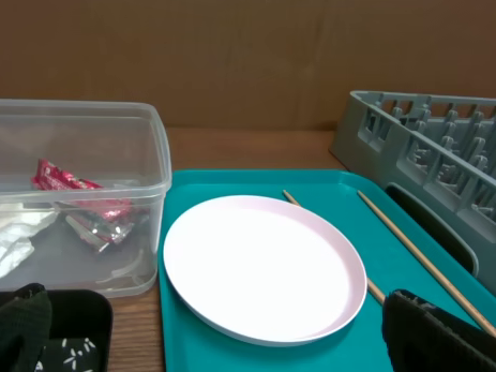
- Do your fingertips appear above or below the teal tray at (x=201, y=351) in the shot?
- Above
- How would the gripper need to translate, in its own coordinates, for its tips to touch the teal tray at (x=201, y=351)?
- Left 1.2 cm; down 15.4 cm; forward 10.3 cm
